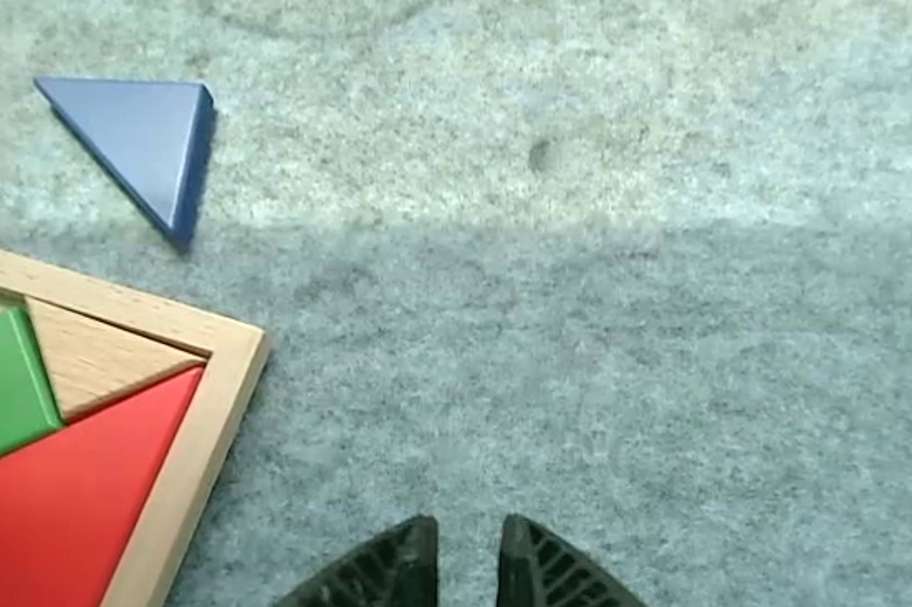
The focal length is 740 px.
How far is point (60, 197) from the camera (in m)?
0.201
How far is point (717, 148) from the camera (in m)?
0.206
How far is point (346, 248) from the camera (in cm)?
19.6
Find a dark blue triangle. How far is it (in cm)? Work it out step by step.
Location: (148, 131)
Edges: (106, 168), (198, 85)
Size in the image = sqrt((198 - 106)^2 + (168 - 85)^2) = 124 px
Physical size ≈ 3.3 cm
Depth = focal length * physical size / size in the image = 740 * 3.3 / 124 = 19.7 cm
